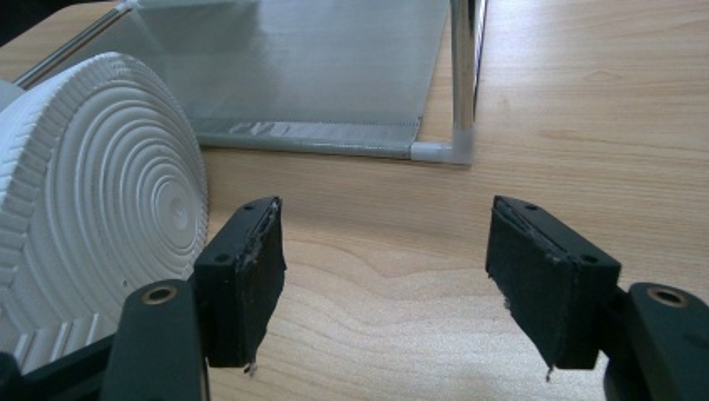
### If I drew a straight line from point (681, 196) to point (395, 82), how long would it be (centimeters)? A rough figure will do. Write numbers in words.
Eighteen centimetres.

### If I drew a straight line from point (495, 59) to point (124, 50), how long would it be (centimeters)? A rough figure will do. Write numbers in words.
Thirty-nine centimetres.

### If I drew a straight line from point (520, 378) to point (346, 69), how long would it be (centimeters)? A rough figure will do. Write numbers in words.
Twenty-five centimetres.

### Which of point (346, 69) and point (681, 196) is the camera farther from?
Point (346, 69).

